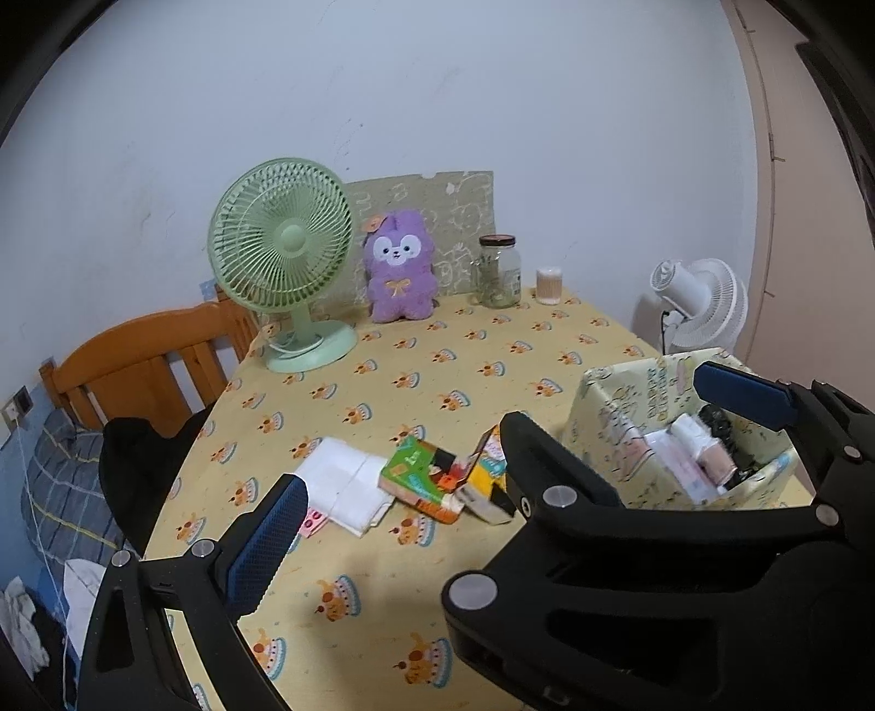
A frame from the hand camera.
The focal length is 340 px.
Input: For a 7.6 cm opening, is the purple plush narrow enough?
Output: no
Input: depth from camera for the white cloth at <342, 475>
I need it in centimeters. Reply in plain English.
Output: The white cloth at <342, 475> has a depth from the camera of 27.4 cm.
